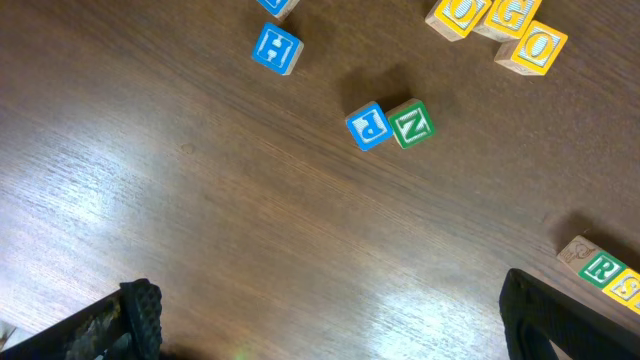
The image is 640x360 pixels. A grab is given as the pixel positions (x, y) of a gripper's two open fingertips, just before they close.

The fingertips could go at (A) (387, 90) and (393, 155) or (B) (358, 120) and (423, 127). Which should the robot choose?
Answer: A

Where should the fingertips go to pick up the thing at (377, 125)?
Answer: [[386, 86], [387, 155]]

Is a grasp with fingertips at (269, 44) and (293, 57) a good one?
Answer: No

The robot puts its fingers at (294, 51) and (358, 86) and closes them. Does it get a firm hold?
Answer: No

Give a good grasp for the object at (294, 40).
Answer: [[253, 35], [309, 66]]

